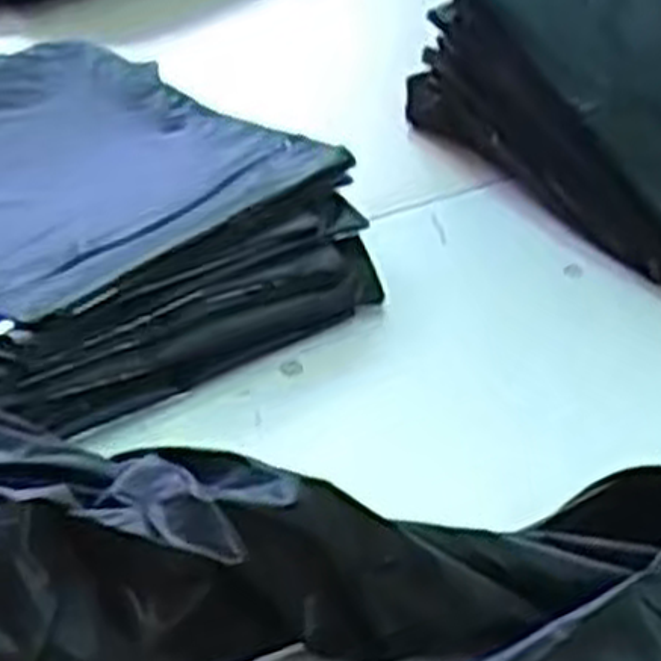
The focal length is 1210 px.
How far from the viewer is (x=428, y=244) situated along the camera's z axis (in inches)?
32.54

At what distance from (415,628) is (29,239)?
1.292ft

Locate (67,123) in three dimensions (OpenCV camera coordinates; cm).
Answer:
(-19.4, -15.1, 91.0)

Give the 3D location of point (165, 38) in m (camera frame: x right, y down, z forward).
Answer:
(-0.145, -0.255, 1.098)

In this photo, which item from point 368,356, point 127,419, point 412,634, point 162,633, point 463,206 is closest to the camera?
point 162,633

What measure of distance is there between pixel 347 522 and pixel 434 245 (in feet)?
1.08

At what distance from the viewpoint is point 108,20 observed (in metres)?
1.16

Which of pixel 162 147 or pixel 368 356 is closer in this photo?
pixel 368 356

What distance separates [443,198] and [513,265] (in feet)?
0.28

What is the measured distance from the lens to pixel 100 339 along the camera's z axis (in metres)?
0.69

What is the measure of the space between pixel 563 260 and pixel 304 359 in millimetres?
207

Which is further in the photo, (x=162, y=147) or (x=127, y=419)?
(x=162, y=147)

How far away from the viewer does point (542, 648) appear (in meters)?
0.51

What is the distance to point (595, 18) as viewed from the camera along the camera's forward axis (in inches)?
35.08

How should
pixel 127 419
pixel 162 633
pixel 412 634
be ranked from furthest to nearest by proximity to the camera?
pixel 127 419
pixel 412 634
pixel 162 633

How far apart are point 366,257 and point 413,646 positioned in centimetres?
30.7

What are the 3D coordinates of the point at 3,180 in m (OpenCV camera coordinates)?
(-0.225, -0.102, 0.846)

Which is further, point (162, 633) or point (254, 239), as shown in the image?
point (254, 239)

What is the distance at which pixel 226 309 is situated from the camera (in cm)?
73.6

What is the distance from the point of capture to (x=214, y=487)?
1.739 ft

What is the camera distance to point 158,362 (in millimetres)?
709

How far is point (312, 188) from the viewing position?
809mm

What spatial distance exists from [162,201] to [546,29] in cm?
31.3
